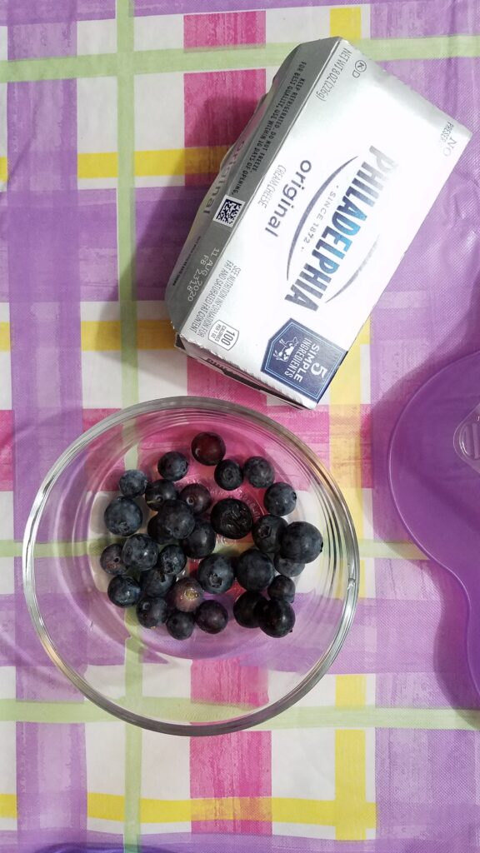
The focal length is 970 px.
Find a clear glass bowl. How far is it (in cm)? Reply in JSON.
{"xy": [153, 655], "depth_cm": 38.5}
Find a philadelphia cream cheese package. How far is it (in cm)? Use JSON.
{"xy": [310, 220], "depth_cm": 33.9}
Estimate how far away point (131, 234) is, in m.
0.39
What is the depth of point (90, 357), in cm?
39.1
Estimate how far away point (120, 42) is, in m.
0.39
